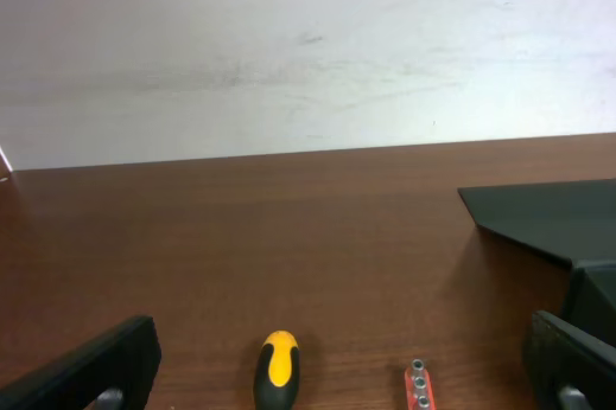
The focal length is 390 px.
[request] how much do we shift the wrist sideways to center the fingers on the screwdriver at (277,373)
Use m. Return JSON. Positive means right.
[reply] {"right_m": -0.041}
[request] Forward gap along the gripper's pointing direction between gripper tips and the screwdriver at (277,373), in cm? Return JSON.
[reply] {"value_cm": 9.9}
